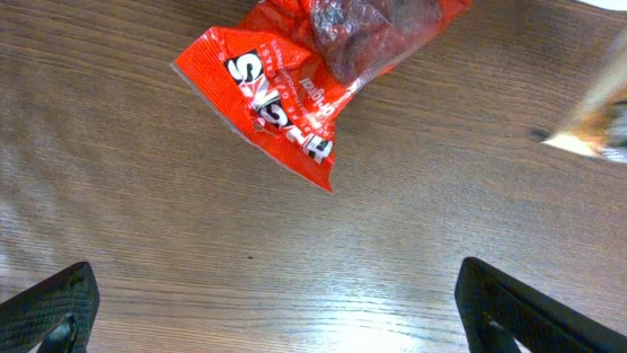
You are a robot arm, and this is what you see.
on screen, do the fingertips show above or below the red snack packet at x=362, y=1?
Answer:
Below.
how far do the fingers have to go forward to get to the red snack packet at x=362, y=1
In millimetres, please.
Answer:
Approx. 139 millimetres.
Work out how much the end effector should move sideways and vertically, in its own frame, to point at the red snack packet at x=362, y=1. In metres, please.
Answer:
Right by 0.045 metres, up by 0.058 metres.
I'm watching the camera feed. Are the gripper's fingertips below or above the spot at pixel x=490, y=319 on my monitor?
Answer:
Above.
